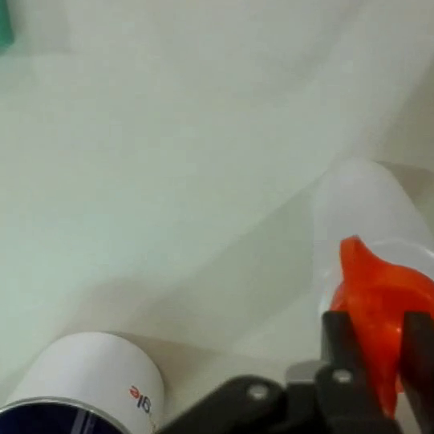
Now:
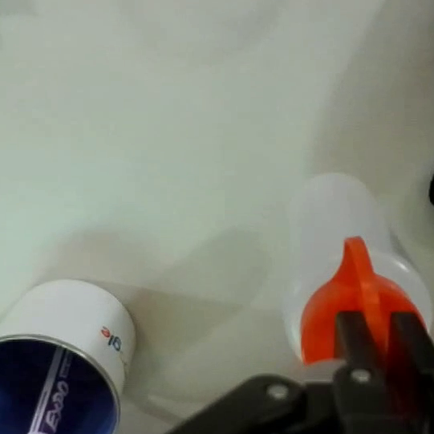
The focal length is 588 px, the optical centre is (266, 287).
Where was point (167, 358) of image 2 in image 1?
hidden
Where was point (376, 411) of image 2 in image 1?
on the gripper
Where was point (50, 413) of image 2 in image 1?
out of view
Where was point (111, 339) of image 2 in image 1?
[140, 400]
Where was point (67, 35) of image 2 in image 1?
[105, 75]
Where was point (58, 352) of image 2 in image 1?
[80, 414]
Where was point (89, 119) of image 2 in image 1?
[124, 162]
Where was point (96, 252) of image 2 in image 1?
[125, 303]
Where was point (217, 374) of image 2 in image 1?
out of view
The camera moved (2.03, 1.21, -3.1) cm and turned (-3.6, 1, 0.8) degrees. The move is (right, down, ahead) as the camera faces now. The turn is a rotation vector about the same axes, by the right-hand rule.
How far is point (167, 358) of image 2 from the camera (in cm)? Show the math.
Match in image 1: hidden, so can't triangulate
Depth by eye ≈ 44.8 cm
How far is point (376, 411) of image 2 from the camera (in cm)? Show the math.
Match in image 1: it moves with the camera, so can't triangulate
Depth by eye ≈ 11.2 cm
